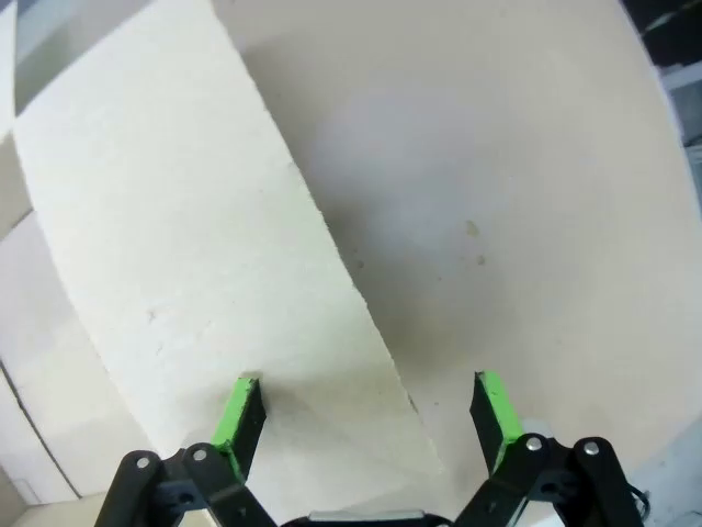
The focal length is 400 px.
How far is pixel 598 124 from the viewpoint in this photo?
0.812 feet

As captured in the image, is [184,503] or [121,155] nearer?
[184,503]

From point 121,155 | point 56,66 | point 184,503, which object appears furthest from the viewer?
point 56,66

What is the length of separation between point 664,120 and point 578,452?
1.048 feet

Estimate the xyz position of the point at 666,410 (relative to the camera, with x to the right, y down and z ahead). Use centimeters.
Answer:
(30.6, 13.3, 28.0)

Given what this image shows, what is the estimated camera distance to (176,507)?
8.9 cm

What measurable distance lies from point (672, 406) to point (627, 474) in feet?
0.264

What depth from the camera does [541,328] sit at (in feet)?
0.873

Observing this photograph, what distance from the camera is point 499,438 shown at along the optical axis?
0.102 m

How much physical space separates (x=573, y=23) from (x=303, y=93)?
8.84 inches

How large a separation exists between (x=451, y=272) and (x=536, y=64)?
0.170m

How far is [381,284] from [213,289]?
5.23 inches

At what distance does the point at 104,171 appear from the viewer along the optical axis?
142 mm

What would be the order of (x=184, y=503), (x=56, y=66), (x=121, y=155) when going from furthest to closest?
(x=56, y=66), (x=121, y=155), (x=184, y=503)

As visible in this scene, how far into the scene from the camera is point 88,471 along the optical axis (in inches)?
10.98

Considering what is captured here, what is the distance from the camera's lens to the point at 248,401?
124 millimetres

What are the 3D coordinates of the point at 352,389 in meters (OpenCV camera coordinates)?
(0.000, 0.047, 0.155)

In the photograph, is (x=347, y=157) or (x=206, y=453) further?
(x=347, y=157)

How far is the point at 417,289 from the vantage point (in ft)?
0.855

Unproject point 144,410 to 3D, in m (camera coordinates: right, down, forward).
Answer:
(-0.091, 0.060, 0.150)

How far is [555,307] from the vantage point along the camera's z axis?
0.264 meters

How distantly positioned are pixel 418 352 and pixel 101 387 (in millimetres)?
250

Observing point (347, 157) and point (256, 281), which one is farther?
point (347, 157)
